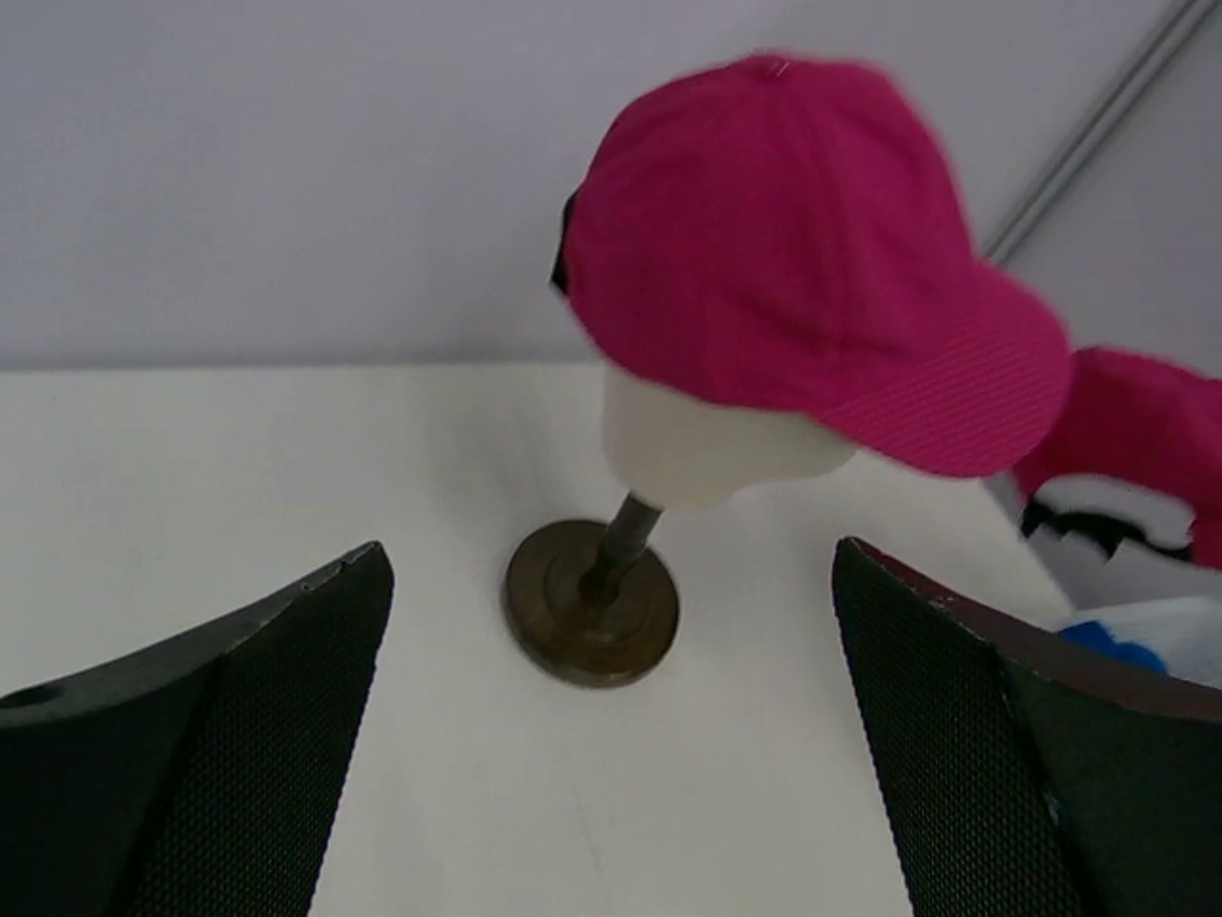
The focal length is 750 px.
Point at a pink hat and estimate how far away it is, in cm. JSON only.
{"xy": [770, 256], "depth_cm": 28.2}
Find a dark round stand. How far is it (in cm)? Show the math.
Position in the image: (592, 600)
Edges: (574, 521), (609, 687)
Apparent size = √((609 − 574)² + (687 − 521)²) = 170 px
True size ≈ 14.5 cm
Depth = focal length × true size ÷ apparent size = 750 × 14.5 ÷ 170 = 64.0 cm
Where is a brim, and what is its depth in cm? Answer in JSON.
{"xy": [969, 409], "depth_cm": 32.9}
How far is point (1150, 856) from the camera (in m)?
0.062
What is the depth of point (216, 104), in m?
0.507
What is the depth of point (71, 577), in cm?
51.7
